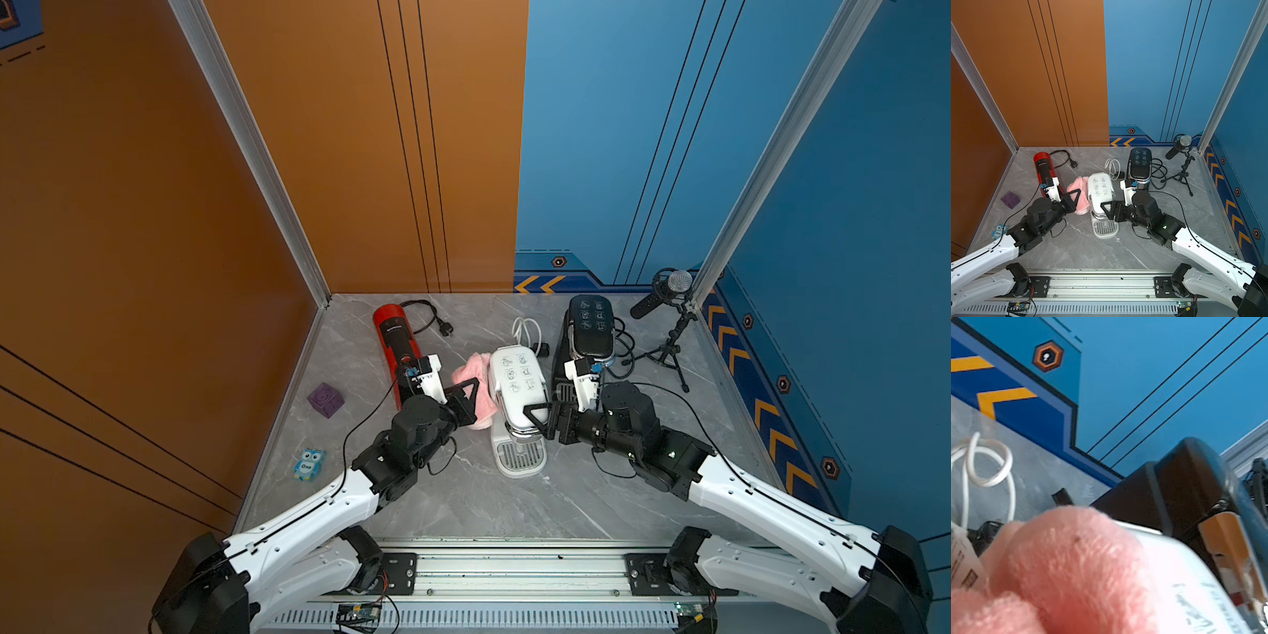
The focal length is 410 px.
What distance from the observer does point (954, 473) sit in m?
0.465

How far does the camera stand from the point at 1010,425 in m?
0.669

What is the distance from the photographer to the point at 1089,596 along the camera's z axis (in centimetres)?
7.7

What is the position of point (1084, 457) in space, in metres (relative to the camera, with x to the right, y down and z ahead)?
(-0.052, -0.027, 0.772)

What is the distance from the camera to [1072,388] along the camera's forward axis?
2.161 ft

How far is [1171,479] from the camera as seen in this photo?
1.211 feet

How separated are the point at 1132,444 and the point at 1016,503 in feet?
1.063

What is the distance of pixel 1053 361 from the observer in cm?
61.7

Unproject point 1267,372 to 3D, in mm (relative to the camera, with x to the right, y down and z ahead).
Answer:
(262, -158, 761)

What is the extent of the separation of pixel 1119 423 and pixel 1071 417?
9.3 cm

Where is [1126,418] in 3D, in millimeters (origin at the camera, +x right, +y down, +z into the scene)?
(24, -88, 738)

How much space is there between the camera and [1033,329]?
1.880 ft

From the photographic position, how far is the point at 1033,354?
597mm

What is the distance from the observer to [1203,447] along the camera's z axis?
0.384 m

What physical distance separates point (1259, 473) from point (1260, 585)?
29.0 centimetres
